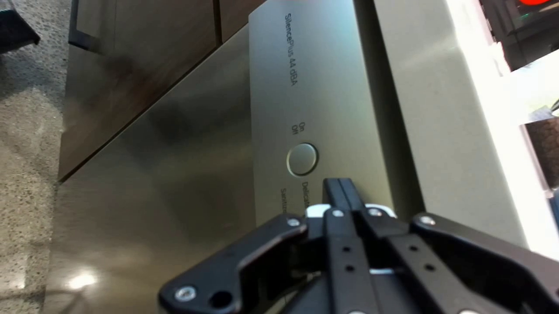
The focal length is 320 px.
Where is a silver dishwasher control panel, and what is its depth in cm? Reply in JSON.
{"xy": [322, 95], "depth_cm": 20.1}
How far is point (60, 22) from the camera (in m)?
0.849
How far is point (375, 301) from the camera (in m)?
0.074
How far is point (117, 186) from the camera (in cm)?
45.6
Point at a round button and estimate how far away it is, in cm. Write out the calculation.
Position in the image: (302, 159)
Endpoints: (300, 143), (303, 176)
Apparent size = √((303 - 300)² + (176 - 143)²) = 33 px
Physical size ≈ 2.1 cm
Distance from the camera = focal length · physical size / apparent size = 320 · 2.1 / 33 = 20.4 cm
